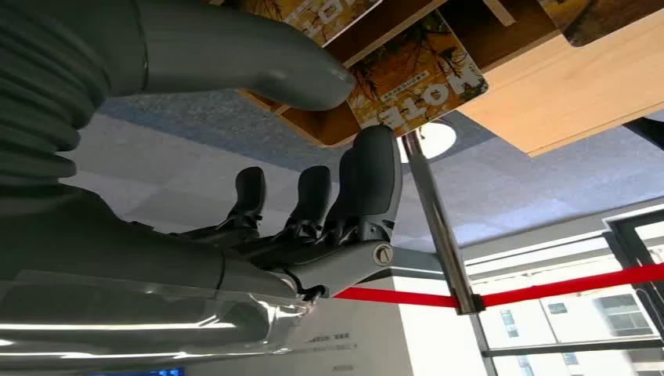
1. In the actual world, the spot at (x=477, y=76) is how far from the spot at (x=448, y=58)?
About 26 millimeters.
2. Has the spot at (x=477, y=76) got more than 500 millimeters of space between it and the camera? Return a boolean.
False
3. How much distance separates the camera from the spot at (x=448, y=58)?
About 248 millimeters.
